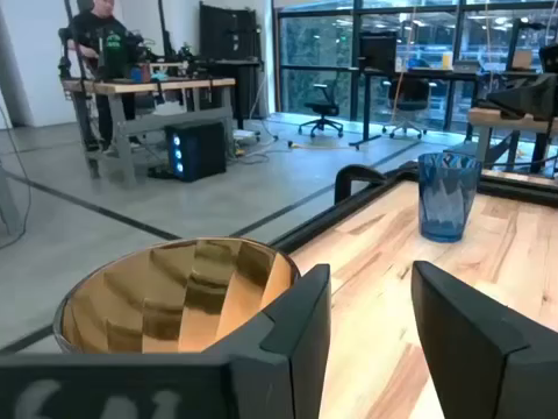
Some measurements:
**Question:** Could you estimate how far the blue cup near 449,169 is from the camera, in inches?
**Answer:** ~19.6 in.

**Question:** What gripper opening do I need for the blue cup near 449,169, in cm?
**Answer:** ~7.2 cm.

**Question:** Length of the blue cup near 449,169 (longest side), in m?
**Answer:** ~0.125 m.

